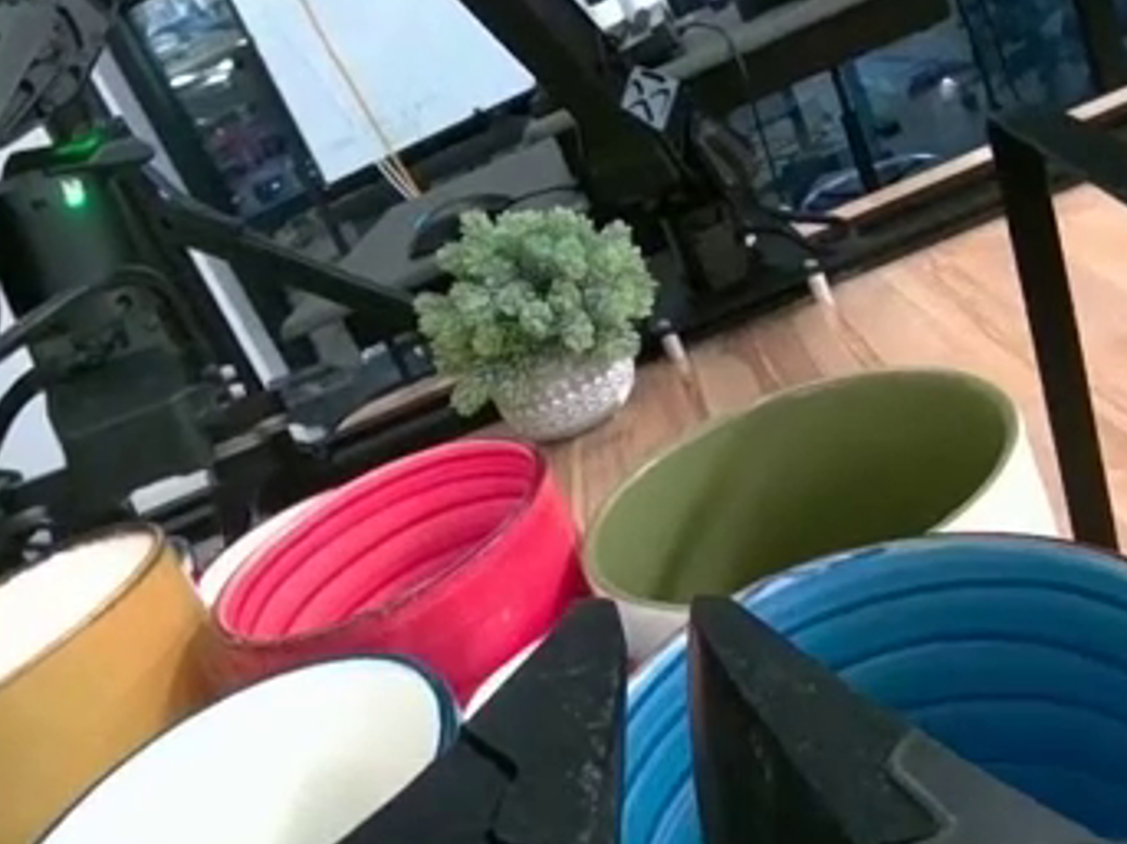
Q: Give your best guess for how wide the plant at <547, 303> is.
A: 98 millimetres
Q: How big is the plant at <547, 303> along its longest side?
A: 141 millimetres
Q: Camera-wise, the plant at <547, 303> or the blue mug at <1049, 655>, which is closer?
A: the blue mug
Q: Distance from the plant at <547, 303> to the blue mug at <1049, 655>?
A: 488 millimetres
